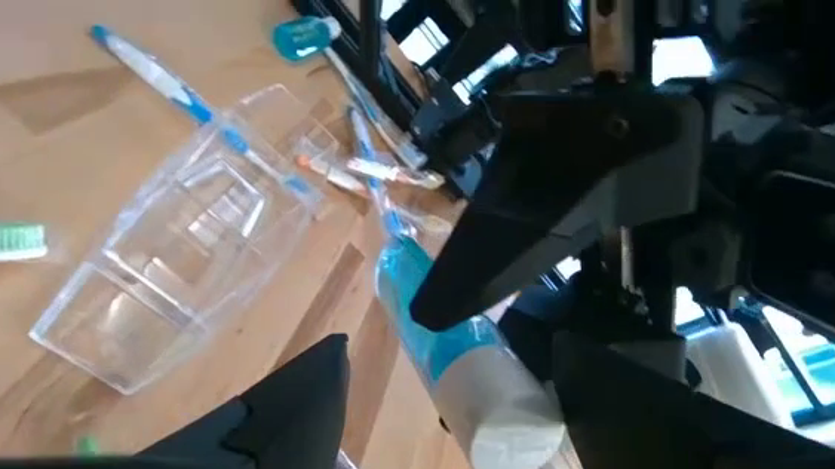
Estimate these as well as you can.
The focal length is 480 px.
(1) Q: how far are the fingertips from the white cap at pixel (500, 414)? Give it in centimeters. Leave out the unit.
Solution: 1.9
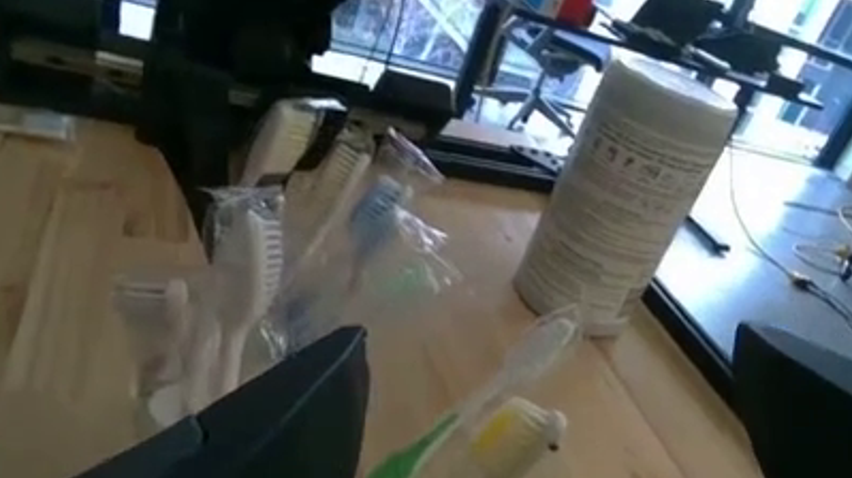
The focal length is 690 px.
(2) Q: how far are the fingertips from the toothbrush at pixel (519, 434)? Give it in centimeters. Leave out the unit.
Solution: 8.7
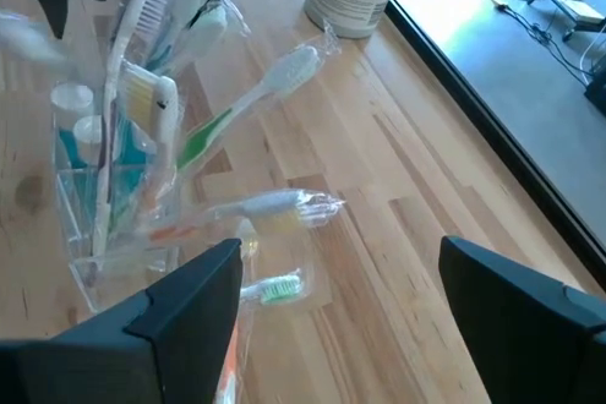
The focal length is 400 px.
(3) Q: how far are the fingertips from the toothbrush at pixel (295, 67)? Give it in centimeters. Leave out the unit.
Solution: 12.9
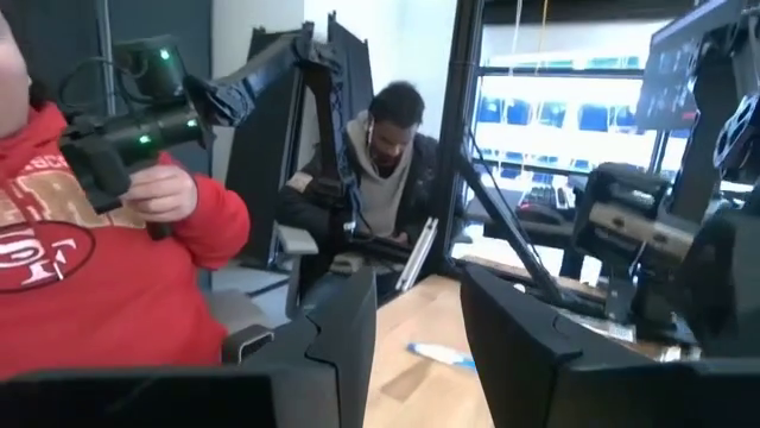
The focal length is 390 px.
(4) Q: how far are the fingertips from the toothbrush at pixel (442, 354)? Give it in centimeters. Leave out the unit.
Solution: 40.6
